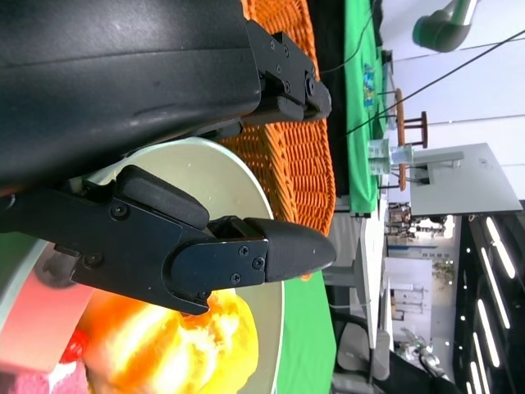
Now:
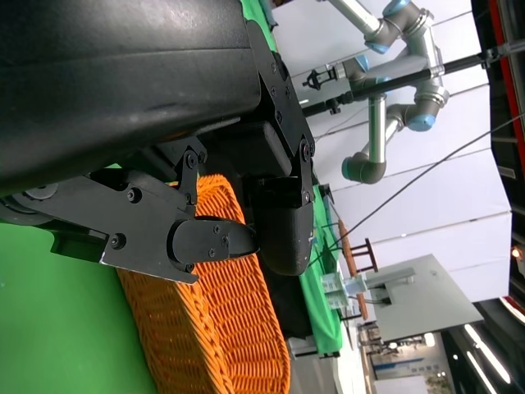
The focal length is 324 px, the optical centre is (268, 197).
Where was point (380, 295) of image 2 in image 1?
[419, 174]
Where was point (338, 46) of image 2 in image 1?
out of view
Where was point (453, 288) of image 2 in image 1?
[499, 178]
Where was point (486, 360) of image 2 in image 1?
[497, 257]
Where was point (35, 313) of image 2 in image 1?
hidden
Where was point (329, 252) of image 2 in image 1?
[378, 119]
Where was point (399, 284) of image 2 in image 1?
[443, 167]
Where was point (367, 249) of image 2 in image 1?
[421, 123]
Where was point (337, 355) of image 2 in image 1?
[368, 216]
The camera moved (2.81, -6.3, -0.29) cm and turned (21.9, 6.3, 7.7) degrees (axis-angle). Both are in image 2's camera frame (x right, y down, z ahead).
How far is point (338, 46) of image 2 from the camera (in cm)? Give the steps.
Same point in image 1: out of view, so can't triangulate
Depth by eye ~ 169.6 cm
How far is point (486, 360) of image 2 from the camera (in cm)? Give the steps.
Same point in image 1: (497, 257)
Lens distortion: small
Corrected for the turn = (497, 257) rotated by (-21.9, -6.3, -7.7) degrees = (488, 358)
Disparity in x = 488 - 486 = 2 px, too small to triangulate
Depth by eye ~ 435.0 cm
